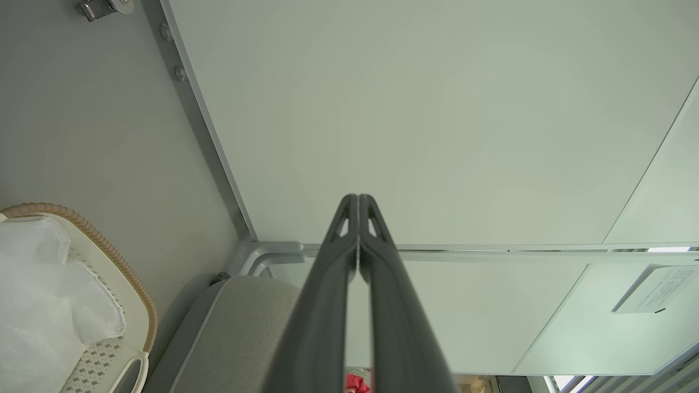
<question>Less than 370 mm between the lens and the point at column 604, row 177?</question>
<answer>no</answer>
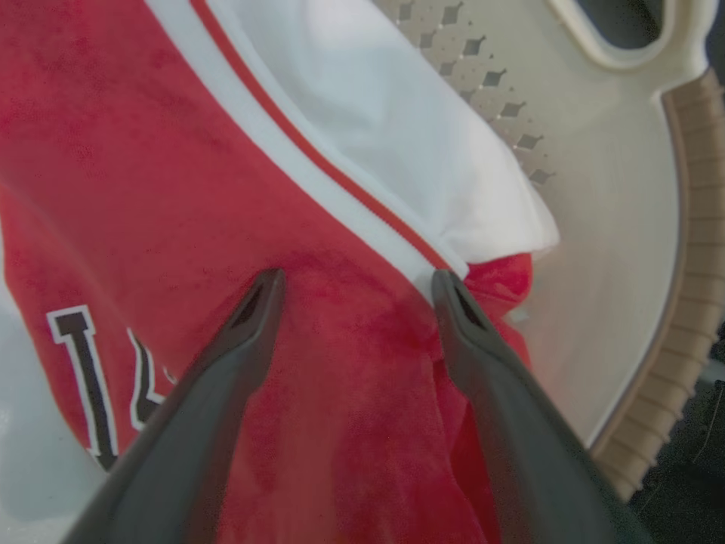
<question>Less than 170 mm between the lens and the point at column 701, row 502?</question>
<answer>no</answer>
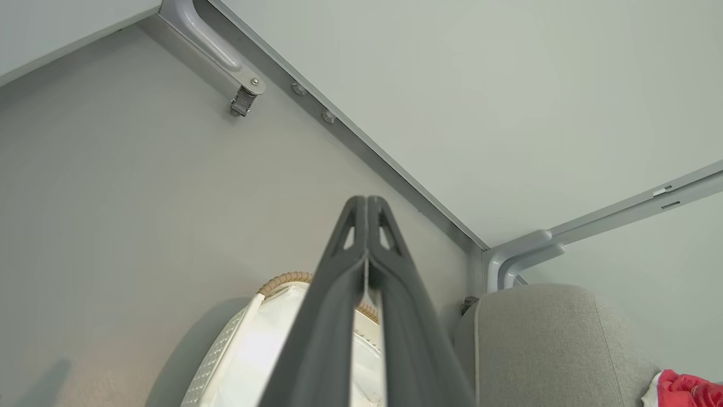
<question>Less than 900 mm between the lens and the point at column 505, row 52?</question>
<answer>yes</answer>
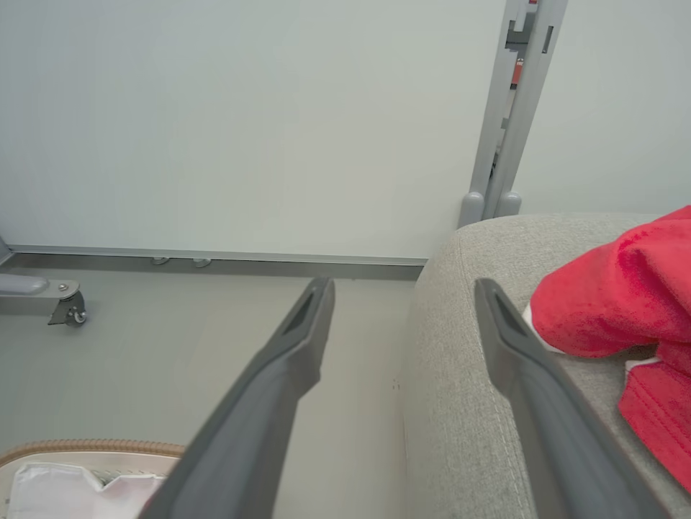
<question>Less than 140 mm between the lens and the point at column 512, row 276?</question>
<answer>no</answer>
